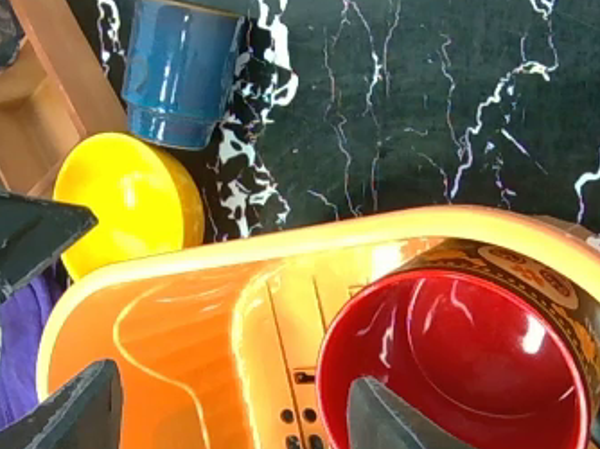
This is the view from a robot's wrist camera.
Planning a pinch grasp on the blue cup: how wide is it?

about 61 mm

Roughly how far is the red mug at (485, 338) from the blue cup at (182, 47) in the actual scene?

about 227 mm

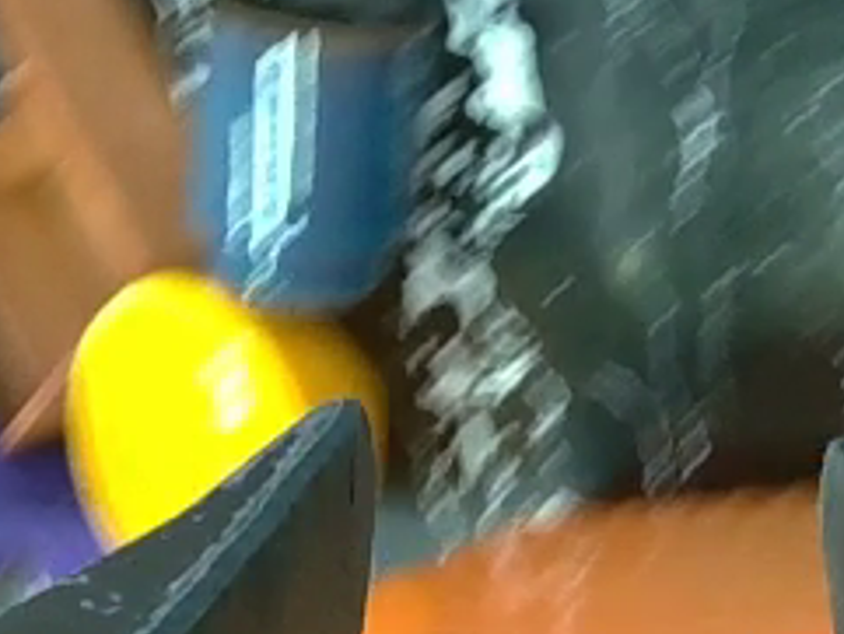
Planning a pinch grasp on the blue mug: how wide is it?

about 60 mm

